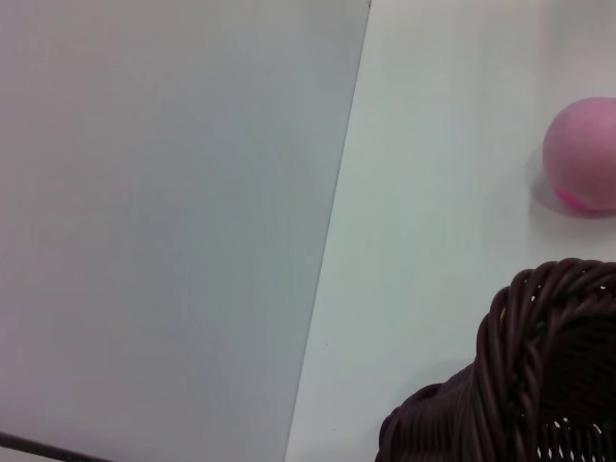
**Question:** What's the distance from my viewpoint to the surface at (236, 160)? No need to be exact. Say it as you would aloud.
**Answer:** Fourteen inches

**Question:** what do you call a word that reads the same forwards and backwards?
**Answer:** it's called a palindrome, like "level".

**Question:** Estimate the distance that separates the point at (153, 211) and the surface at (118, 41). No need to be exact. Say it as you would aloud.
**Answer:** Three inches

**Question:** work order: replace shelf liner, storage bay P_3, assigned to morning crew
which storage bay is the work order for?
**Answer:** P_3

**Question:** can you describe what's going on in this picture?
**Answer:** a dark brown woven wicker item sits at the bottom right on a pale surface, with a round pink object partly cut off at the right edge. the left side is taken up by a plain, light grey flat area, with a slanted edge separating it from the whiter part. there's also a thin dark strip in the bottom left corner.

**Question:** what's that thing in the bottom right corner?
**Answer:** a dark brown woven basket

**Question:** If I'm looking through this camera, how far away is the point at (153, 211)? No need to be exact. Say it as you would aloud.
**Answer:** Eleven inches

